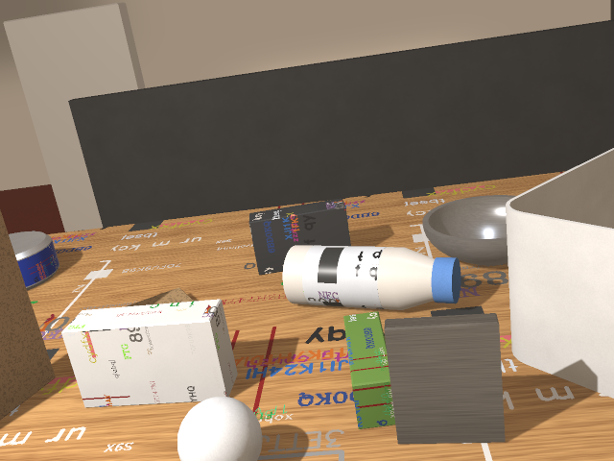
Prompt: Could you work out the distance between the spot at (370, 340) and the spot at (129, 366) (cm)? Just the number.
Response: 13.9

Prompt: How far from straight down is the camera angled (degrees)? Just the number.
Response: 70

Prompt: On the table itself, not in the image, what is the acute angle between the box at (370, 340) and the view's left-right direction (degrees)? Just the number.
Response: 90

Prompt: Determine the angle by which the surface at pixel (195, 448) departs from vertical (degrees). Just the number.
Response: 27

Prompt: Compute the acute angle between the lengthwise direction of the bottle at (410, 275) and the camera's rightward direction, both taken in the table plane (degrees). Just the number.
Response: 23

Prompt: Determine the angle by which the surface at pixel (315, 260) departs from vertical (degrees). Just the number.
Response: 55

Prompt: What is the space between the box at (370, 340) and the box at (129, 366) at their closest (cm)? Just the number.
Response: 6.9

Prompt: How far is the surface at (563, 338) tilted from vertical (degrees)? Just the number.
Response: 0

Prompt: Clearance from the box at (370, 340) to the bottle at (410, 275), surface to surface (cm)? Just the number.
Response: 3.5

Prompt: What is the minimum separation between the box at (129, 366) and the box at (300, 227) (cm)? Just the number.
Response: 14.6

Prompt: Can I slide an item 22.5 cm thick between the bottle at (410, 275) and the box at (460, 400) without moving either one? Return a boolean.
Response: false

